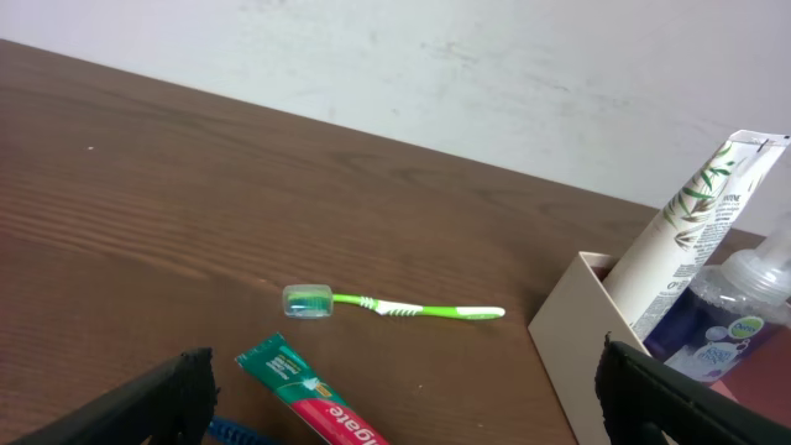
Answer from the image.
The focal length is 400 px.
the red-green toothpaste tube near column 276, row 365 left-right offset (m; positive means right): -0.078
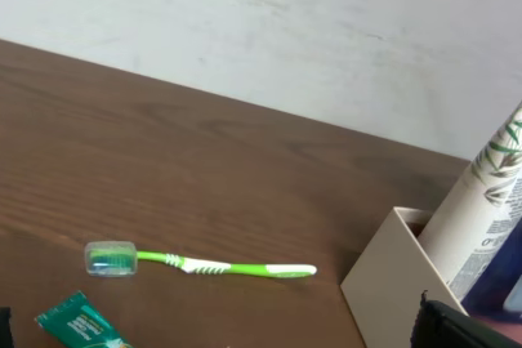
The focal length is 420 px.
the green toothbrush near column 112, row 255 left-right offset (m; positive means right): -0.068
